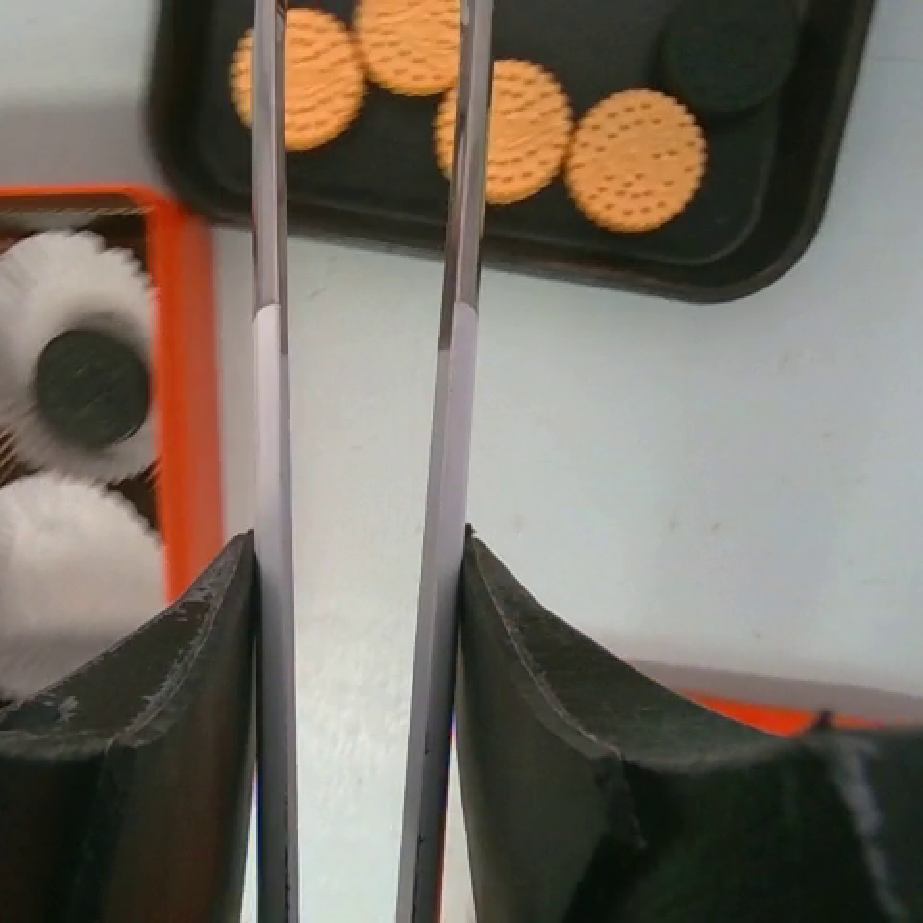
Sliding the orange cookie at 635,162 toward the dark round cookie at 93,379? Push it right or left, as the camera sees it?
Left.
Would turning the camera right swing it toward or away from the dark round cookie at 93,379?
Away from.
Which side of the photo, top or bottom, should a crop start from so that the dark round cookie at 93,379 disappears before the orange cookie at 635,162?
Bottom.
